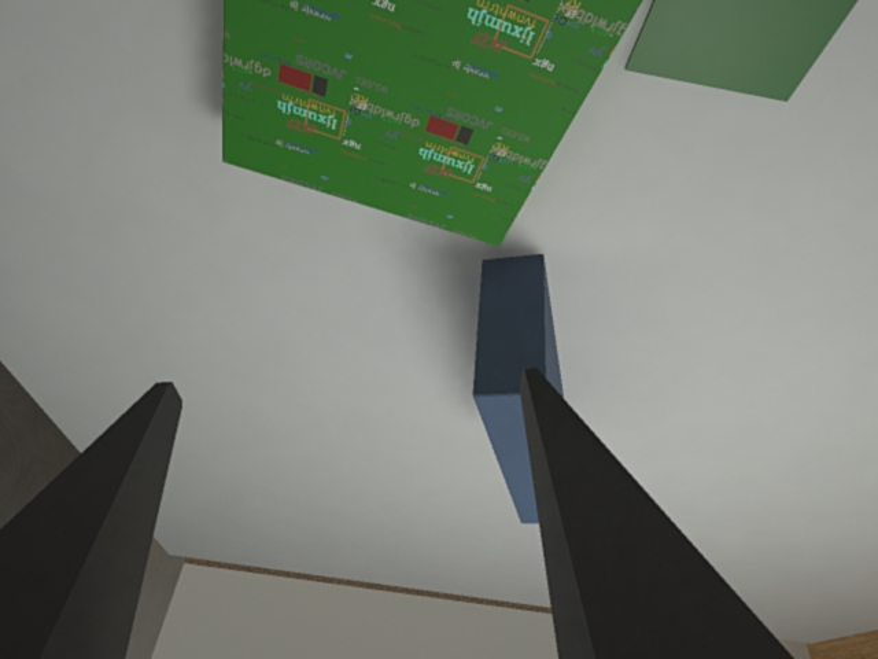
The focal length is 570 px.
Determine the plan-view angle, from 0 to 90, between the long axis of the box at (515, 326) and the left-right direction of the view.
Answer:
76 degrees
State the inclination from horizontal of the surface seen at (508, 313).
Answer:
90 degrees
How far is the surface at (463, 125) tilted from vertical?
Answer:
90 degrees
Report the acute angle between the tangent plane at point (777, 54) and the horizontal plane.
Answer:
0 degrees
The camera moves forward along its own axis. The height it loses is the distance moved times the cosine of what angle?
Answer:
53 degrees
